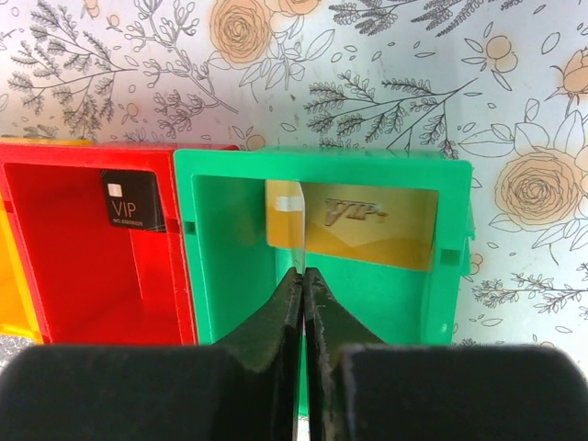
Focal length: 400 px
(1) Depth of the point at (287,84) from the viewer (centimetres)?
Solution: 22.5 centimetres
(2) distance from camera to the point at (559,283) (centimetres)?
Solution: 20.4 centimetres
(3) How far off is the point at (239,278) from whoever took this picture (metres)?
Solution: 0.214 metres
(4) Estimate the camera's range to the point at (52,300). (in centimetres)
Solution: 25.0 centimetres
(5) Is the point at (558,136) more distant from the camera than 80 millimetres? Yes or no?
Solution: yes
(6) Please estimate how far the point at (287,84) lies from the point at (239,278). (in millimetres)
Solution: 112 millimetres
